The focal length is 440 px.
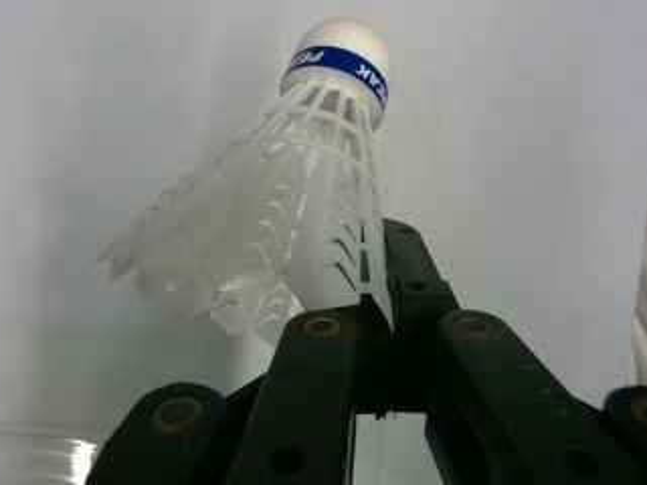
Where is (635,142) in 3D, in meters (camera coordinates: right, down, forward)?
(0.163, -0.052, 0.224)

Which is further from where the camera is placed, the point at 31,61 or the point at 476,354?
the point at 31,61

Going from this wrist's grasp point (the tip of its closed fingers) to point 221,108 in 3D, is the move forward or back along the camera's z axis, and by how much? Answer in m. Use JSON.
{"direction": "forward", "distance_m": 0.090}

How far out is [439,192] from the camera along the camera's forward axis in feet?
0.704

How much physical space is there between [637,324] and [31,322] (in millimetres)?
342

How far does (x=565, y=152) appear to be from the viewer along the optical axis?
0.725ft

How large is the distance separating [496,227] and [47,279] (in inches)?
8.36

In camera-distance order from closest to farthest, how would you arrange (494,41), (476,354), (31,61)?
(476,354)
(31,61)
(494,41)

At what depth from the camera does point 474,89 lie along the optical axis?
215mm

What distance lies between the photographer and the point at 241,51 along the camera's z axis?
0.669 ft

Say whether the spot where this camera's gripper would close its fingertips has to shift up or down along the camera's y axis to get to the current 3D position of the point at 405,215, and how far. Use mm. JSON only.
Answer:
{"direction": "up", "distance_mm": 21}

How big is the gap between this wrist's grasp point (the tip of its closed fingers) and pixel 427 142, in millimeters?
122

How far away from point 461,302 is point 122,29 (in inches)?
8.04

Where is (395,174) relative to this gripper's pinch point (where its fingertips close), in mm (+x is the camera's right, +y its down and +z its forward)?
(23, -40, 99)

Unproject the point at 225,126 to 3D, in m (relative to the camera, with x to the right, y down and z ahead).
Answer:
(-0.045, -0.054, 0.204)

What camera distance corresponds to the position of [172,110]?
7.93 inches

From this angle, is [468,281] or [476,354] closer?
[476,354]

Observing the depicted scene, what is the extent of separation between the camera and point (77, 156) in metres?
0.198

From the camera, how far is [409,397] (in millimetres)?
83

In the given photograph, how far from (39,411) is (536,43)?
29.5 cm

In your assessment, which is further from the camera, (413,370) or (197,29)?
(197,29)

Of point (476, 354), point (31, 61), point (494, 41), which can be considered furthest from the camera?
point (494, 41)

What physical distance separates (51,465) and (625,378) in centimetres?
28.6

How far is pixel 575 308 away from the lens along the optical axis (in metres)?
0.223

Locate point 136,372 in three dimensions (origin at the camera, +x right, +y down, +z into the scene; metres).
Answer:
(-0.086, 0.060, 0.202)

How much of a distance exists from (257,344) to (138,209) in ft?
0.272

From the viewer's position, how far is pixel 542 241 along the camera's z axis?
221mm
